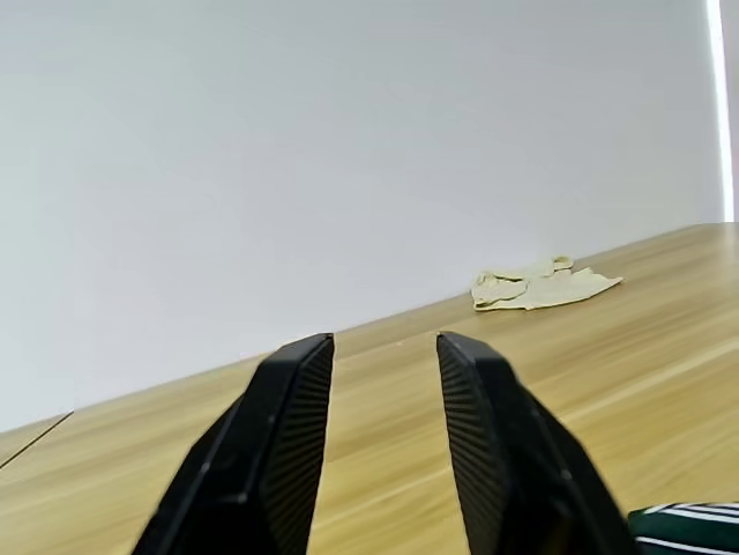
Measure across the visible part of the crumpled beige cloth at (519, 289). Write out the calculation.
Real span ≈ 21.6 cm
Edge pixels: (472, 299), (597, 273)
Span in the image = √((597 - 472)² + (299 - 273)²) = 128 px
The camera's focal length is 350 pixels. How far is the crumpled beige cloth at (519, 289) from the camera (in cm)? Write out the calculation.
Depth = focal length · real span / span in the image = 350 · 21.6 / 128 = 59.1 cm
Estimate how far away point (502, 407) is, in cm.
6.2
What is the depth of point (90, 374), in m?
0.56
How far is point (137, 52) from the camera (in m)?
0.48
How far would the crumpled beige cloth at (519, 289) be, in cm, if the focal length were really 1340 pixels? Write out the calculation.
Depth = focal length · real span / span in the image = 1340 · 21.6 / 128 = 226.1 cm
